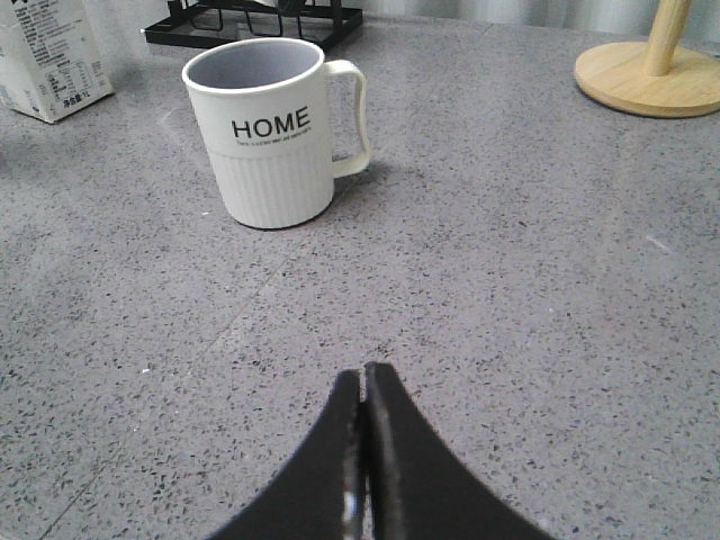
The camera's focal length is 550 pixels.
I'm curious how wide the cup @ (259,96) is. (Unit: centimeters) Just the number.
9.9
From the camera, how far is the cup @ (259,96)? (Unit: centimeters) Just the number.
28.2
